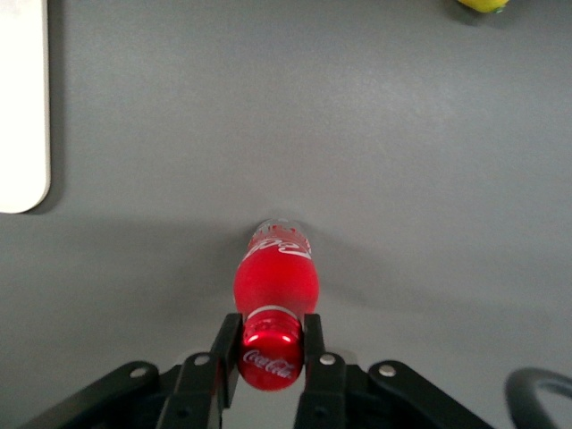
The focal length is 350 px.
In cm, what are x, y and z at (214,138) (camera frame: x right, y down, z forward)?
(-6.7, -6.8, 30.9)

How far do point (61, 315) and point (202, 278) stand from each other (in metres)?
0.145

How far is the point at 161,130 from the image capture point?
30.7 centimetres

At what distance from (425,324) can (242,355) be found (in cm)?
26.6

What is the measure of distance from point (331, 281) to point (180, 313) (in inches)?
5.89

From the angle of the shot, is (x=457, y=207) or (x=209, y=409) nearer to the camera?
(x=209, y=409)

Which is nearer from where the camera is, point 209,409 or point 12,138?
point 209,409

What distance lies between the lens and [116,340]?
13.27 inches

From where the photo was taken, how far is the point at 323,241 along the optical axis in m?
0.325

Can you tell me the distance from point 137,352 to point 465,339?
0.327m

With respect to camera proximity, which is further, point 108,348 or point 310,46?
point 108,348

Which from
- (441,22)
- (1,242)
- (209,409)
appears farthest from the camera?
(1,242)

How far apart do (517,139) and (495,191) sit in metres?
0.050

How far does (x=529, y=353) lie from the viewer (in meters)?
0.345

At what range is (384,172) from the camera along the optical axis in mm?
316

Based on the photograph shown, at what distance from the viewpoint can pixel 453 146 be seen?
313mm

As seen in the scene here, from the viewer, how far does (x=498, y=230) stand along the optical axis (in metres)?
0.325

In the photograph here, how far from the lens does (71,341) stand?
33.7cm

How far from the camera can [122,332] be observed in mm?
336

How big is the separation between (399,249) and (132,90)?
0.929 feet

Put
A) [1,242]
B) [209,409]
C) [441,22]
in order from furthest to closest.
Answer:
[1,242] > [441,22] > [209,409]

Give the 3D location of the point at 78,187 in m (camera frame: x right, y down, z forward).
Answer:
(-0.195, -0.026, 0.314)

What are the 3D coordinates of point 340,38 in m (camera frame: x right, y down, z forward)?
(0.044, -0.153, 0.298)
